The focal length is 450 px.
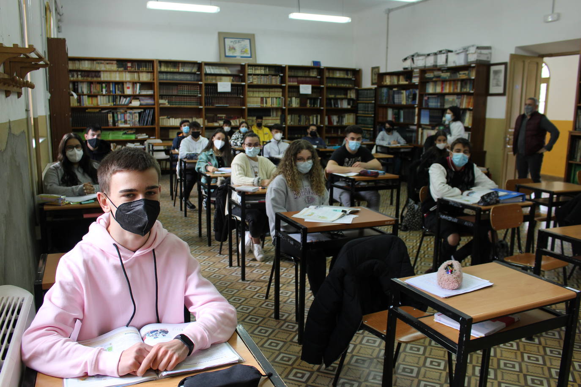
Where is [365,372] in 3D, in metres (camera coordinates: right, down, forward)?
(0.42, 1.00, 2.49)

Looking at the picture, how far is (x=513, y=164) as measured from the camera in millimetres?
7898

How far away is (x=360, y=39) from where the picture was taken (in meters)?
11.6

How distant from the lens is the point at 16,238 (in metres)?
2.29

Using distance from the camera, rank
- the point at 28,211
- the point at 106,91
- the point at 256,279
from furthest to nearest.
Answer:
the point at 106,91, the point at 256,279, the point at 28,211

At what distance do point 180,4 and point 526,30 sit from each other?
599cm

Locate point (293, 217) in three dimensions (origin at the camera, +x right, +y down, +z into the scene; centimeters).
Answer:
(2, 15, 287)

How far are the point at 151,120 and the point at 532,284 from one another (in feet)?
30.3

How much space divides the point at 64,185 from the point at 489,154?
7.13 meters

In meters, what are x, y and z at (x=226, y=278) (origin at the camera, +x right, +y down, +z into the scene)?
(-0.56, 0.75, 3.91)

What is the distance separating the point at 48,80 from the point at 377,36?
7871mm

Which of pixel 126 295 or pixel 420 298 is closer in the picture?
pixel 126 295

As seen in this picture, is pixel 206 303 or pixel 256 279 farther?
pixel 256 279

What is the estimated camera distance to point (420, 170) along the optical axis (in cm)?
487

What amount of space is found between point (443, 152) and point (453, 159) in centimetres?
133

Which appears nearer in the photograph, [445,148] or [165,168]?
[445,148]

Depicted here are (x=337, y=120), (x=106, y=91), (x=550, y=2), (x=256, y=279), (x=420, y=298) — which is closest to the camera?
(x=420, y=298)

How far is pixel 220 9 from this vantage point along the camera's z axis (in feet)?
34.2

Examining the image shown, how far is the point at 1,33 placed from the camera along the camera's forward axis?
86.1 inches

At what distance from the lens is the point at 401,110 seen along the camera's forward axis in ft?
33.2

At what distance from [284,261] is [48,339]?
324 centimetres

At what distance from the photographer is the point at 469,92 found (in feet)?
26.9

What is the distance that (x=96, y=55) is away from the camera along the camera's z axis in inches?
376
